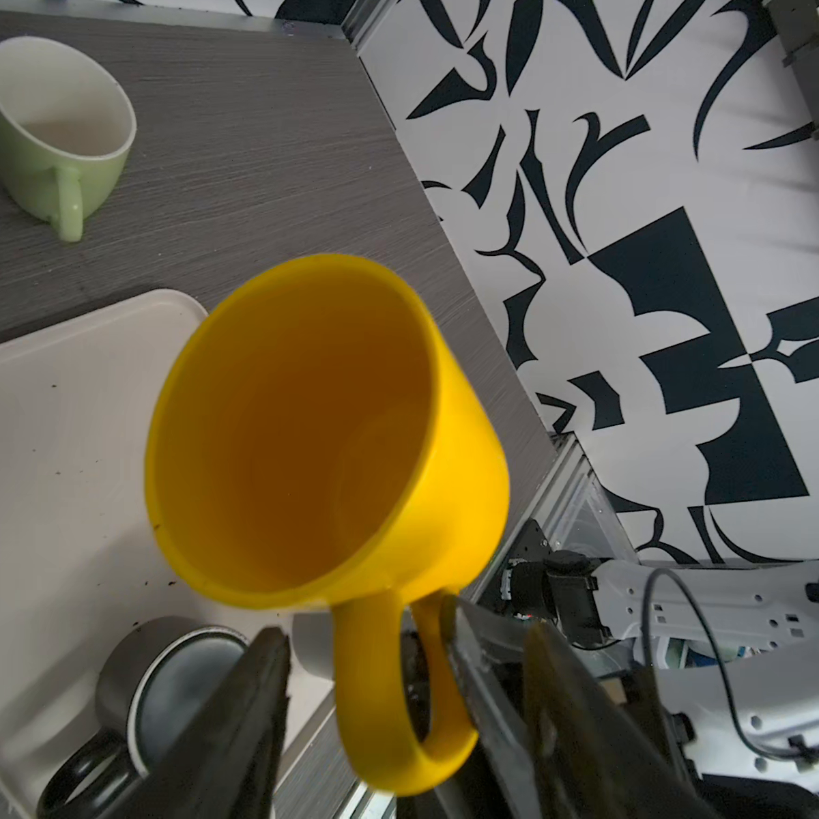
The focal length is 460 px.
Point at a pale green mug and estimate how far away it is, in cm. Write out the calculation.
Pixel: (61, 117)
Edge pixels: (6, 188), (91, 58)
Size in the image = √((91 − 6)² + (188 − 58)²) = 155 px
Actual size ≈ 10.7 cm
Distance from the camera = focal length × actual size ÷ size in the image = 460 × 10.7 ÷ 155 = 31.8 cm
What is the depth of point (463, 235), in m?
0.791
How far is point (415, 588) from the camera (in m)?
0.114
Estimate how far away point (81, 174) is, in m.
0.312
